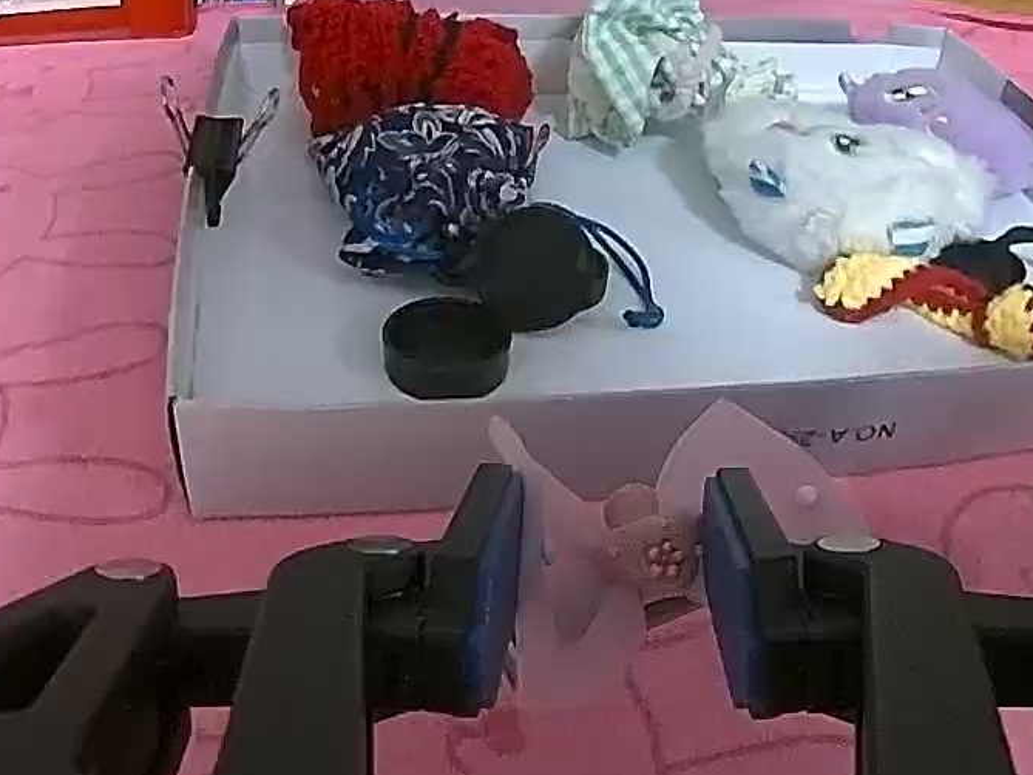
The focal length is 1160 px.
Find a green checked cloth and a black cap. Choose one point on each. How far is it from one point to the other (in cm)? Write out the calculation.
Green checked cloth: at (646, 34), depth ~ 40.6 cm
Black cap: at (445, 351), depth ~ 29.8 cm
Gap in the image plane ~ 11.4 cm
Depth gap = 40.6 - 29.8 = 10.8 cm
Straight-line distance = sqrt(gap in the image plane**2 + depth gap**2) = sqrt(11.4**2 + 10.8**2) = 15.7 cm
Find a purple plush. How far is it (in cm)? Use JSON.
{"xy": [944, 119], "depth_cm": 40.3}
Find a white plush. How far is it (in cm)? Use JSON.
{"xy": [843, 178], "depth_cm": 34.5}
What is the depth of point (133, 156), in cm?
38.5
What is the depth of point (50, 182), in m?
0.365
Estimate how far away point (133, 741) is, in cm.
7.5
